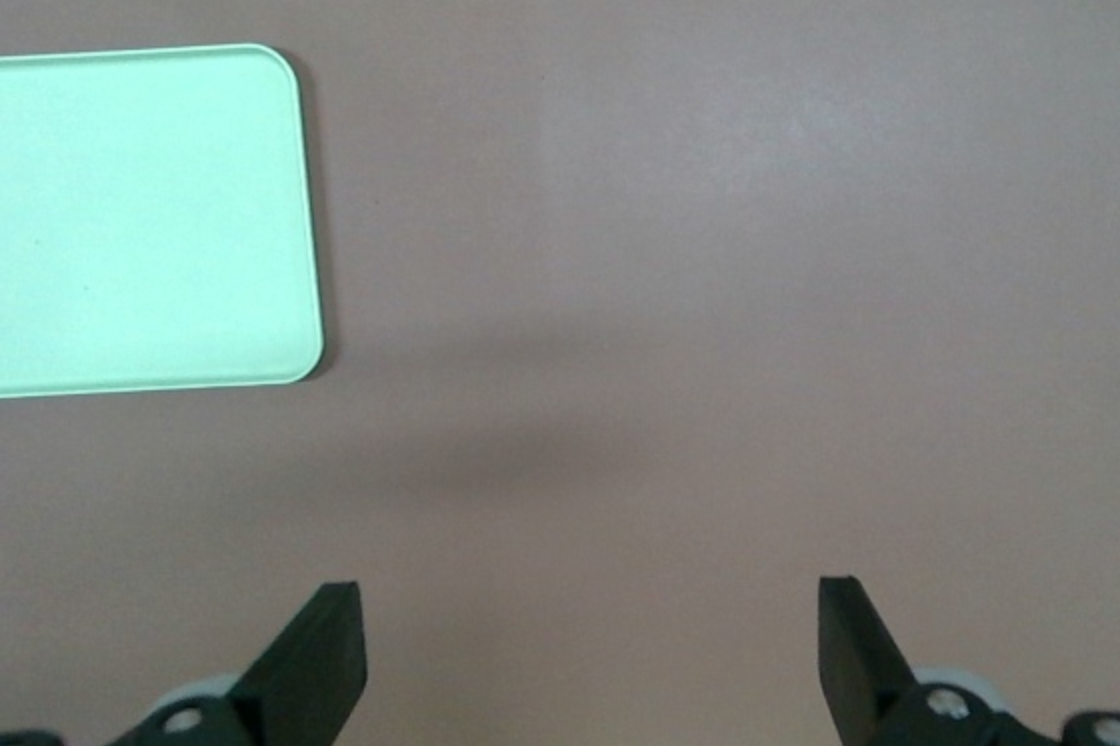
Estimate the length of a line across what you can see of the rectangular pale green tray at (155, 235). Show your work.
True span ≈ 26.7 cm
Opposite edges: (144, 51), (161, 387)
Span in the image = √((161 - 144)² + (387 - 51)²) = 336 px
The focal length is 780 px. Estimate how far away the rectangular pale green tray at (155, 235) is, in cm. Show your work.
Depth = focal length × true span / span in the image = 780 × 26.7 / 336 = 62.0 cm
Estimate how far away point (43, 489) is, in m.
0.644
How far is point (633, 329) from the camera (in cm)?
62.3
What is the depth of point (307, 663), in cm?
12.4
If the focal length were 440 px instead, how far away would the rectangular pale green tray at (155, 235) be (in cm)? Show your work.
Depth = focal length × true span / span in the image = 440 × 26.7 / 336 = 35.0 cm
